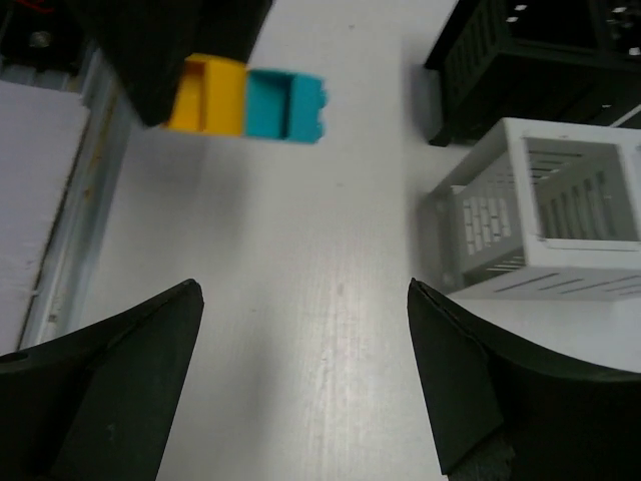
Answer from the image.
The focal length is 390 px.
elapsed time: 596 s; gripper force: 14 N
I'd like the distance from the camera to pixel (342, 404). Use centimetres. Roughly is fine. 32 centimetres
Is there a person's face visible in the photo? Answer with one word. No
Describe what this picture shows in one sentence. Two dark gripper fingers reach over a pale, smooth surface, with a yellow and a teal block joined together near the top and a white slotted basket and a black slotted object on the right.
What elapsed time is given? The elapsed time given is 596 s.
